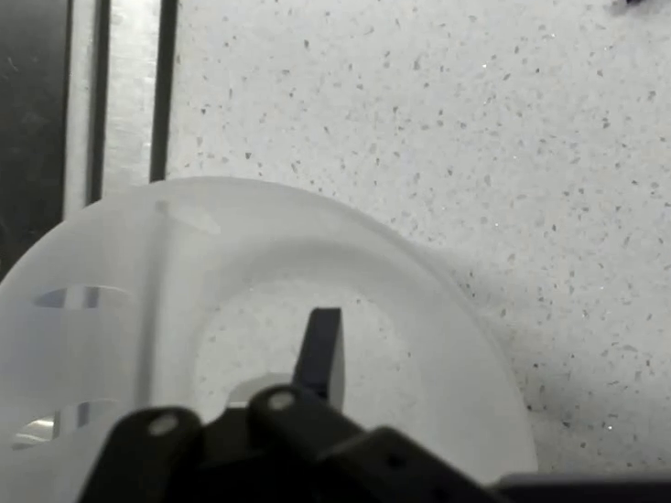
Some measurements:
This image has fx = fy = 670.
Measured from the camera, the point at 294,451 is 10.1 cm away.
Measured from the camera, the point at 86,148 is 31.7 cm away.
Measured from the camera, the point at 531,165 is 27.3 cm away.
Measured from the camera, the point at 632,260 is 26.9 cm away.
Measured from the camera, the point at 399,119 is 28.2 cm away.
Measured from the camera, the point at 181,5 is 29.6 cm away.
